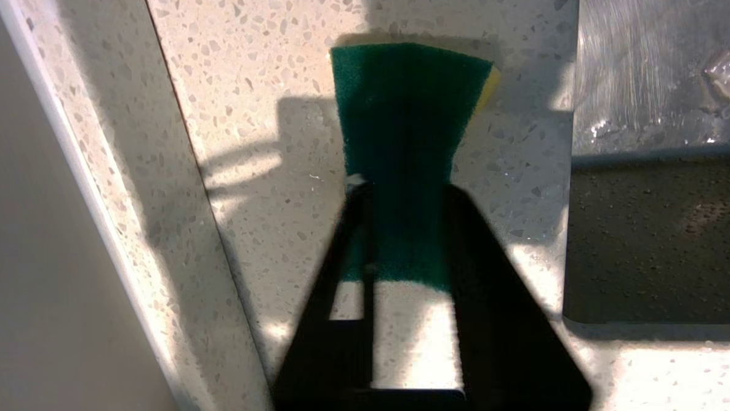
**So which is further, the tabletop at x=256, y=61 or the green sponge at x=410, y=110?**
The tabletop

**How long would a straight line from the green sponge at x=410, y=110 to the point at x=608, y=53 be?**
10 inches

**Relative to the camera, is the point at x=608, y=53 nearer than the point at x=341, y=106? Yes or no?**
No

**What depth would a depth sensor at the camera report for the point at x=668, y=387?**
7 inches

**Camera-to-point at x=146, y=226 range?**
6 inches

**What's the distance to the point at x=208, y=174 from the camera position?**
7 inches

